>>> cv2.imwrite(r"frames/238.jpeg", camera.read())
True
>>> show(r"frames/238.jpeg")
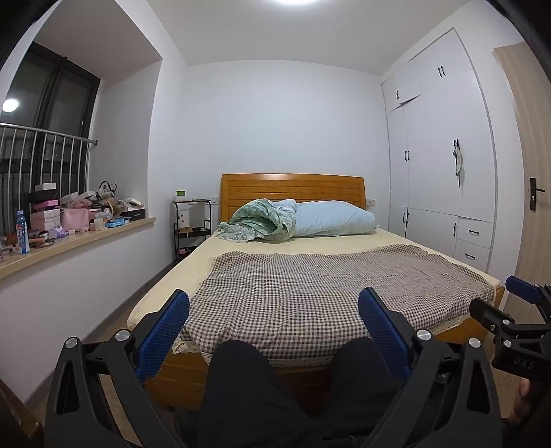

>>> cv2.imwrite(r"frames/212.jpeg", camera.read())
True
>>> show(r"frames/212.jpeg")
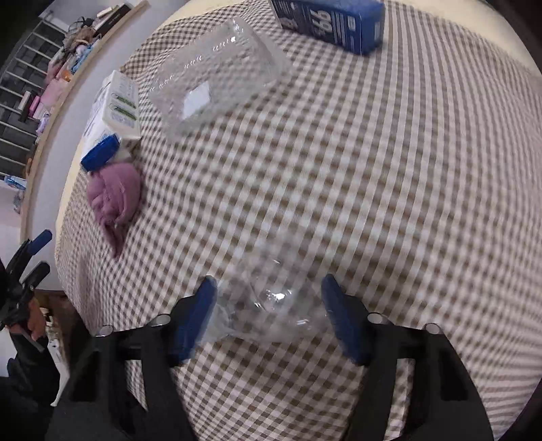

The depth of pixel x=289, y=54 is 0.5ft.
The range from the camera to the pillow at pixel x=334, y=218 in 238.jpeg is 6.0ft.
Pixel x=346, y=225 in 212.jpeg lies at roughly 0.4ft from the camera.
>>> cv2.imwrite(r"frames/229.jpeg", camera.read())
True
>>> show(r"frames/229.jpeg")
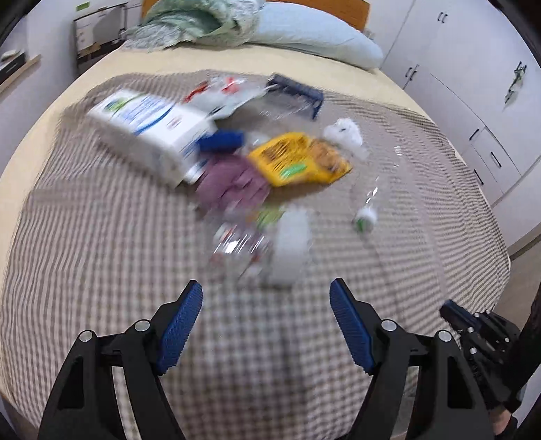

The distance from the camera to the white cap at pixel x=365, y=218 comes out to 0.9ft.
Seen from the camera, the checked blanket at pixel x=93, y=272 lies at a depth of 0.6ft.
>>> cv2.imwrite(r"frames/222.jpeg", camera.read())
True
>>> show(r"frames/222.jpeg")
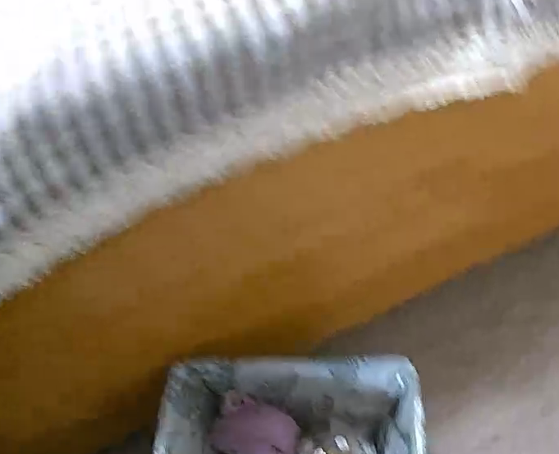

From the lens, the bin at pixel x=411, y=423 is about 1.2ft away.
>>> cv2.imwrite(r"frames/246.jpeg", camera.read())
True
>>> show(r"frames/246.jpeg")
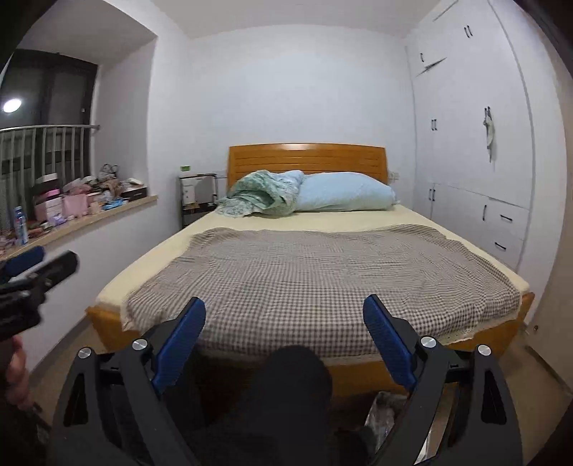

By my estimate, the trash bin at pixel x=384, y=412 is 1.6ft from the camera.
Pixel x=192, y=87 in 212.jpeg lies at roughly 0.6ft from the camera.
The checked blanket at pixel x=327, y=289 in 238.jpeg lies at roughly 2.5ft from the camera.
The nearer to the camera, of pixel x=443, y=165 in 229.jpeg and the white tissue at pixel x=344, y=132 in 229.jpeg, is the white tissue at pixel x=344, y=132 in 229.jpeg.
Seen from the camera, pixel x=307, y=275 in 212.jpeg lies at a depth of 0.4ft.
